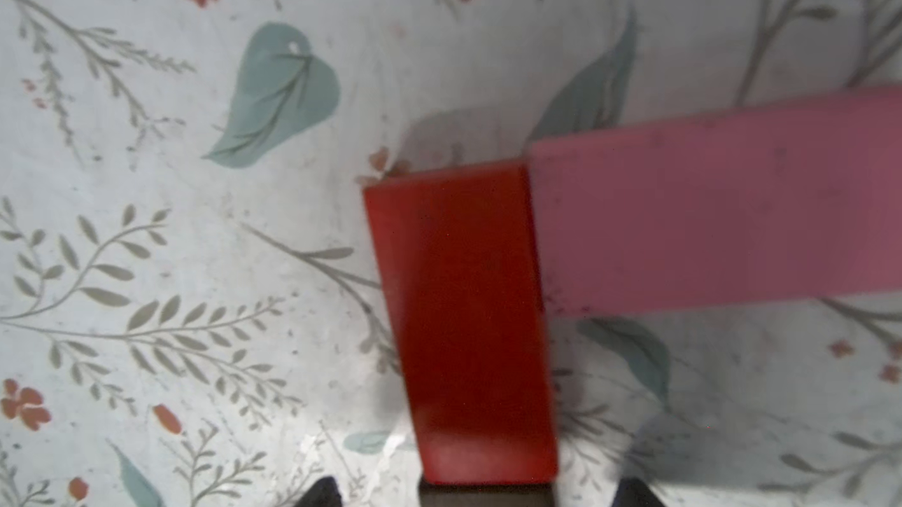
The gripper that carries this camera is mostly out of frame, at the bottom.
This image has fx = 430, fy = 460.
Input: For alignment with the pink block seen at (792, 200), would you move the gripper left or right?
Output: Right.
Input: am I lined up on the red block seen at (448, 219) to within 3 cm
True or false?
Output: False.
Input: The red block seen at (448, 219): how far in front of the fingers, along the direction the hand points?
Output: 0.5 cm.
